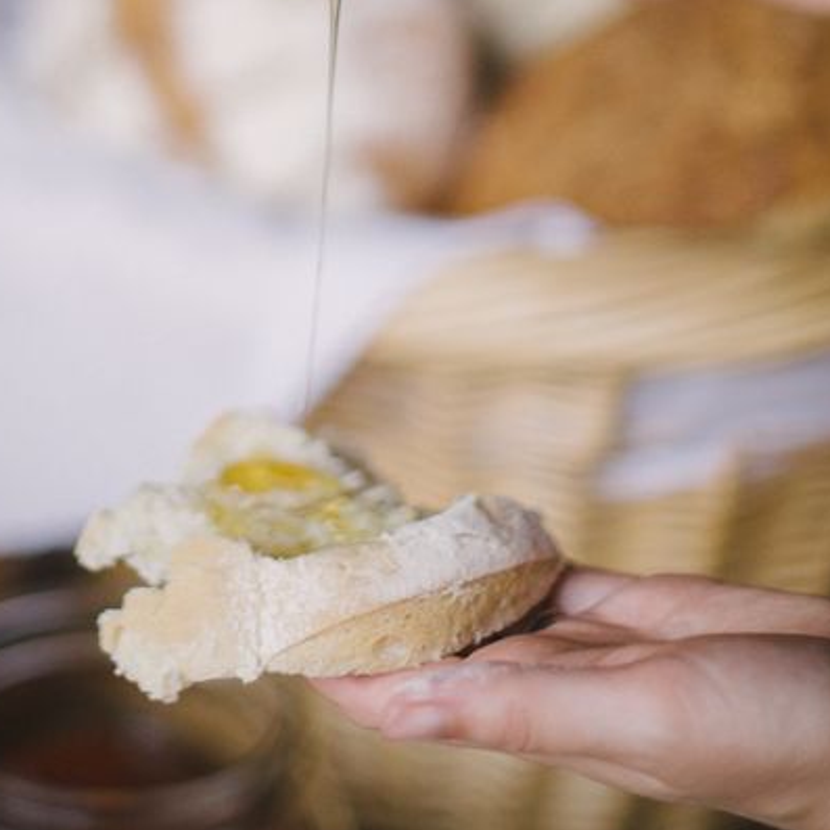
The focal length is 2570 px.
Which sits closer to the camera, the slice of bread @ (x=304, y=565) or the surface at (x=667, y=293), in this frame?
The slice of bread @ (x=304, y=565).

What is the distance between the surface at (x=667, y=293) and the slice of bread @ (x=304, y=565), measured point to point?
Around 21.2 cm.

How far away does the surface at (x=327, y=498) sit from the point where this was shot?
Around 62.4 cm.

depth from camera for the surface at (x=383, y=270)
Around 80.3 cm.

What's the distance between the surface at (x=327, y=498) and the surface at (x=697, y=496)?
Around 20.9 cm.

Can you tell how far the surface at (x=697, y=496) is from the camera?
Around 80.0 cm.

